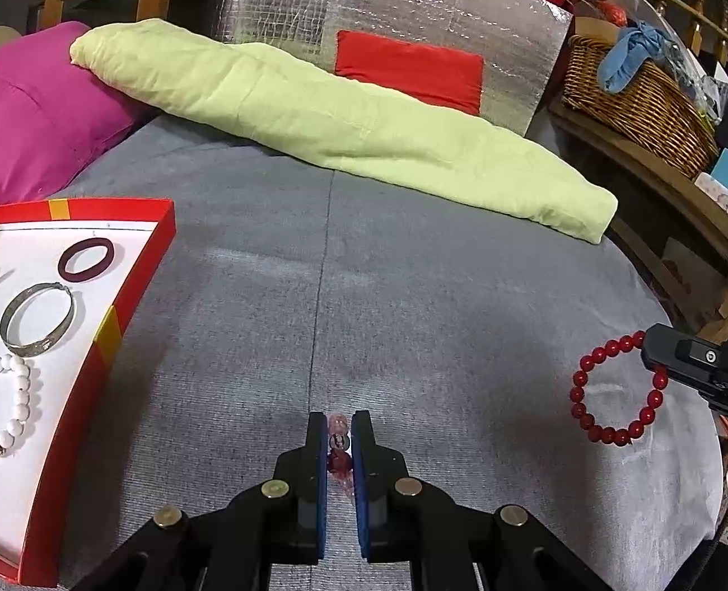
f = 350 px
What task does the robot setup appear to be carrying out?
It seems to be handling bracelets, probably sorting them into or out of the bordered tray.

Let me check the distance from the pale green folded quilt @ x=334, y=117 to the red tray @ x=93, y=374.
37.4 cm

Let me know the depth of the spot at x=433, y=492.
7.4 cm

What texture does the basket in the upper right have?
Woven wicker

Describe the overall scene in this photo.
A dark gripper points over a grey fabric-covered surface, with a red-edged white tray holding ring-shaped jewellery on the left. On the right, a loop of dark red beads hangs from another black mechanical part. Behind them are a long pale green padded roll, a magenta cushion, a red cushion-like item, a silvery panel and a wicker basket on a wooden ledge.

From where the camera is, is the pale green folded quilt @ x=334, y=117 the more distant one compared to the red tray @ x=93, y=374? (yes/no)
yes

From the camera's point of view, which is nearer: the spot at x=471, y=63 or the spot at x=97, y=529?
the spot at x=97, y=529

